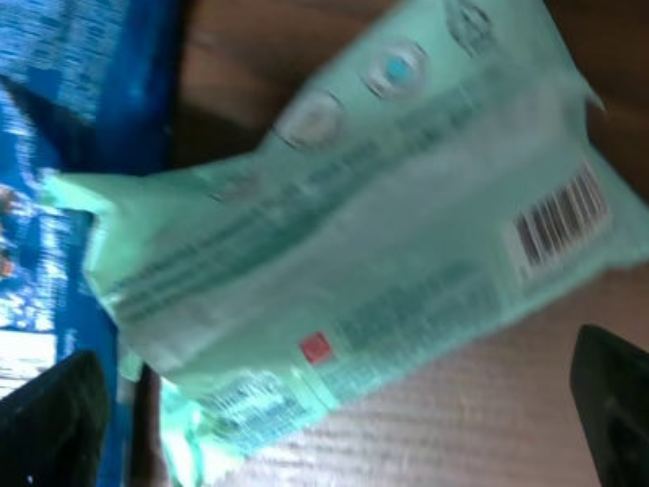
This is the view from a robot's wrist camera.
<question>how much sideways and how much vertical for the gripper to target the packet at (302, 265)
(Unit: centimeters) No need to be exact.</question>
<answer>Left 0 cm; up 2 cm</answer>
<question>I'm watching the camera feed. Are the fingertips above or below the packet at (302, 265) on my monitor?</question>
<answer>Below</answer>
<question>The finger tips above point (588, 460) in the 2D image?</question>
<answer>Yes</answer>
